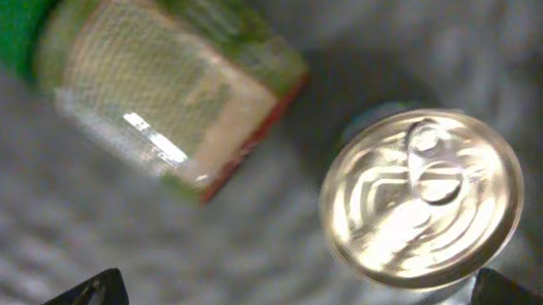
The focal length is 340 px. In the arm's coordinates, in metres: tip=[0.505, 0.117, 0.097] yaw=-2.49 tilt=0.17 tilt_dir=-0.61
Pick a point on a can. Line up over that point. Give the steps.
Can: at (421, 199)
Spot straight below the gripper: (310, 195)
Gap right in the picture ≈ 0.043 m
Gap up in the picture ≈ 0.013 m
Picture right, in the arm's axes = (cos(yaw), sin(yaw)) = (cos(-2.49), sin(-2.49)) = (-0.795, -0.606)
Picture up, in the arm's axes = (-sin(yaw), cos(yaw)) = (0.606, -0.795)
Move = gap right * picture right + gap up * picture up = 0.043 * (-0.795, -0.606) + 0.013 * (0.606, -0.795) = (-0.026, -0.036) m
Target = tip + move = (0.505, 0.117) + (-0.026, -0.036) = (0.479, 0.081) m
Length of the move = sqrt((-0.026)^2 + (-0.036)^2) = 0.044 m
Lined up before moving (within 0.02 m)? 0.044 >= 0.02, so no
